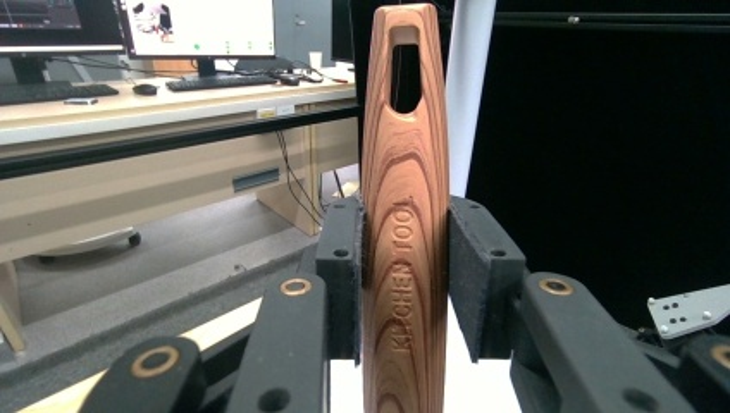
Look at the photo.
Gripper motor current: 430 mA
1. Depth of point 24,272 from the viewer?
In this image, the depth of point 24,272 is roughly 1.72 m.
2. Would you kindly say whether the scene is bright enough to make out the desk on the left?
Yes, it's lit well enough.
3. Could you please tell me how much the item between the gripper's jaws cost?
Sorry, the photo can't show that.
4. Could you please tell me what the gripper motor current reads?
The gripper motor current reads 430 mA.
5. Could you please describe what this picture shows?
A dark gripper holds a wood-grained handle marked "KITCHEN TOOL" upright, with a desk, monitors and keyboards in the background on the left and a black backdrop on the right.
